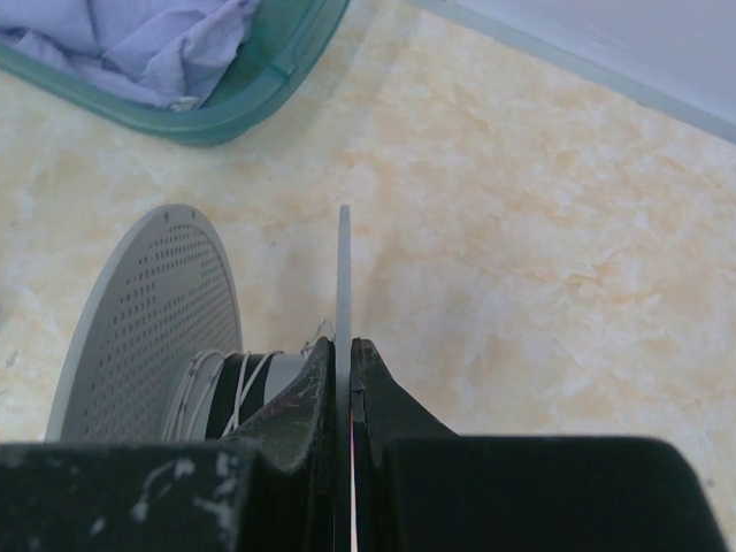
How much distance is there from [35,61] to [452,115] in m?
0.296

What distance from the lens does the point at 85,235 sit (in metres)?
0.360

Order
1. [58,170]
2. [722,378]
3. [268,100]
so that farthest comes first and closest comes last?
[722,378], [58,170], [268,100]

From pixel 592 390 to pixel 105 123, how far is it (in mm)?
426

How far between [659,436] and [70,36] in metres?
0.513

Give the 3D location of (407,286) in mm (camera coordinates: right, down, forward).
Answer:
(30, 8, 379)

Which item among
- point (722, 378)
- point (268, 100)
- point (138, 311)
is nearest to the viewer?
point (138, 311)

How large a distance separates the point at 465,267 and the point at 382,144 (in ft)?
0.389

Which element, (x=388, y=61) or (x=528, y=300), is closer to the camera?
(x=528, y=300)

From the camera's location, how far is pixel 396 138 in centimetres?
40.3

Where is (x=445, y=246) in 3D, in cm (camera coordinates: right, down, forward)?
(6.0, -2.3, 38.9)

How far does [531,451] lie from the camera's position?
3.4cm

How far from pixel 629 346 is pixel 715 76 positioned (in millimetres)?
248

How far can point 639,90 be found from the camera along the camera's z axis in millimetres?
442

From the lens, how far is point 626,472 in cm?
3.3

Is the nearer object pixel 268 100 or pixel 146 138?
pixel 268 100

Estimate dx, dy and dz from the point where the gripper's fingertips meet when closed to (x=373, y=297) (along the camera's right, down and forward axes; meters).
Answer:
(0.009, -0.006, 0.225)

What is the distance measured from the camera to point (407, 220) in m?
0.390

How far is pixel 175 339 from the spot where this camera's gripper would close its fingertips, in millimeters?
65

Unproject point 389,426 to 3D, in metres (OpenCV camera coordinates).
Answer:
(0.004, 0.025, 0.083)

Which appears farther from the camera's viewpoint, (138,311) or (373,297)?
(373,297)

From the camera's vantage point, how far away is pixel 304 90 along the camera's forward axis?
40.3 cm

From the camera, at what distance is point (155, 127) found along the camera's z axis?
0.294m

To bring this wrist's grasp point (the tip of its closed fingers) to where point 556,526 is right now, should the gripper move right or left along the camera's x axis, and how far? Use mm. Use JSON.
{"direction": "right", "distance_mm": 17}

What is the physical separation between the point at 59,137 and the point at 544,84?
395mm

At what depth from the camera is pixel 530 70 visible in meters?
0.430

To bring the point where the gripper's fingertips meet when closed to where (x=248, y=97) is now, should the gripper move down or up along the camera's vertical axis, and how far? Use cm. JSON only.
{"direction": "up", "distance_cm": 13.2}
